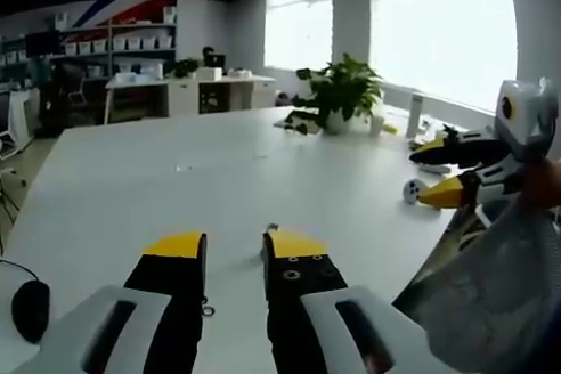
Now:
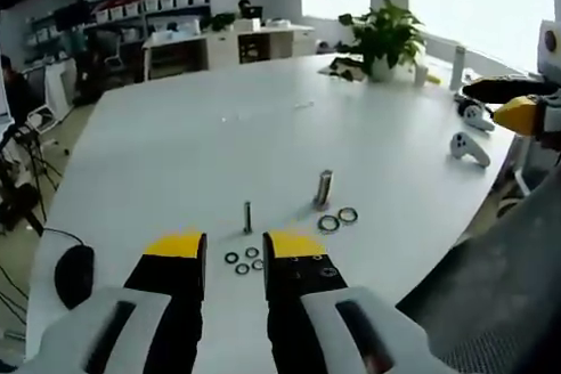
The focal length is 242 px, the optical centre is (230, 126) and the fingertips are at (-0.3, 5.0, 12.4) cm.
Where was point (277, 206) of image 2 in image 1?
[230, 254]
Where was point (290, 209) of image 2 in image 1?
[242, 257]
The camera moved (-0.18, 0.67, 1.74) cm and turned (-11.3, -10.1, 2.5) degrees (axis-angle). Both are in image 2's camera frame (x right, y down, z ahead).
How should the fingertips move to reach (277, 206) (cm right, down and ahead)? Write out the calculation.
Same point in image 1: (230, 254)
Lens distortion: too large to triangulate
Depth ≈ 36.8 cm
Right of the camera ≈ 7.5 cm
Down from the camera ≈ 12.8 cm
From the fingertips = (right, down, depth) − fingertips = (7.5, 12.8, 36.8) − (-0.3, 5.0, 12.4) = (7.8, 7.8, 24.4) cm
Is that point where the fingertips would close? no
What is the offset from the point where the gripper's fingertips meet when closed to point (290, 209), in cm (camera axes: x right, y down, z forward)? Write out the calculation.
Same point in image 1: (242, 257)
Lens distortion: too large to triangulate
Depth ≈ 35.9 cm
Right of the camera ≈ 9.4 cm
Down from the camera ≈ 13.0 cm
From the fingertips = (right, down, depth) − fingertips = (9.4, 13.0, 35.9) − (-0.3, 5.0, 12.4) = (9.7, 8.0, 23.5) cm
Is that point where the fingertips would close? no
